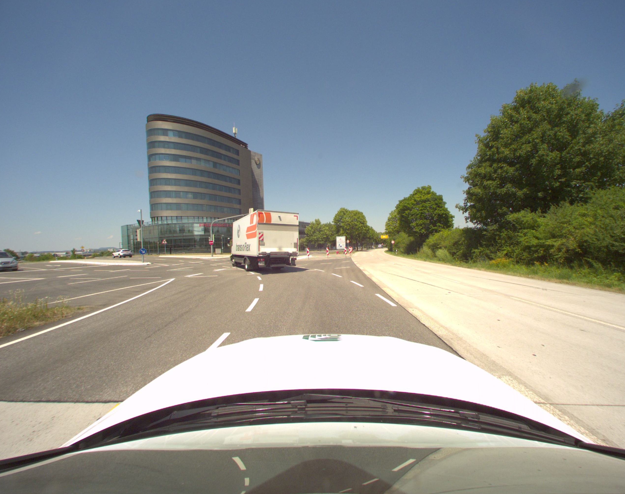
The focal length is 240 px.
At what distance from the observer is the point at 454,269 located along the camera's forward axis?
50.7ft

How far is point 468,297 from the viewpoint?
22.5 feet

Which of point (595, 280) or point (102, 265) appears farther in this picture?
point (102, 265)

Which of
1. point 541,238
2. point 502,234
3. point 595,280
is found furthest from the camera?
point 502,234

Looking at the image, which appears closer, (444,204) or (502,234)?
(502,234)

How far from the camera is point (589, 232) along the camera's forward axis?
36.6ft

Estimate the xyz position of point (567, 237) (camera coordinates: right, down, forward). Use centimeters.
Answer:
(1402, -50, 1265)

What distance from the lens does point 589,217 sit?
40.4 feet

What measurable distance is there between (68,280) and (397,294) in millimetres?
15856

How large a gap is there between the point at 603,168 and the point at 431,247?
18.7 m

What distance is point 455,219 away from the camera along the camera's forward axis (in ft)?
126

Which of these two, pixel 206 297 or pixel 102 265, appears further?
pixel 102 265

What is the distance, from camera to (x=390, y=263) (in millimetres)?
20883

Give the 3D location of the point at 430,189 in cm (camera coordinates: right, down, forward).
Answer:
(1949, -931, 3846)

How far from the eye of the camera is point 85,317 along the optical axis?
18.4 ft

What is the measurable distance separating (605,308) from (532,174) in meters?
19.0

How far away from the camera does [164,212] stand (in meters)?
68.8

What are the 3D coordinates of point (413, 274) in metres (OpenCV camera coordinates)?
(5.40, 1.46, 12.54)

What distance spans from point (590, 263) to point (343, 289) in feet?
43.1

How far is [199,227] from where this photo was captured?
63.9m

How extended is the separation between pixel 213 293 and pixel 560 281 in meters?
13.7

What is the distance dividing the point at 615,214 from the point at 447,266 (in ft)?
28.1

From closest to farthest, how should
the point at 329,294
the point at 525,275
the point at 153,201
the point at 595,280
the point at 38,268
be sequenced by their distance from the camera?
the point at 329,294
the point at 595,280
the point at 525,275
the point at 38,268
the point at 153,201
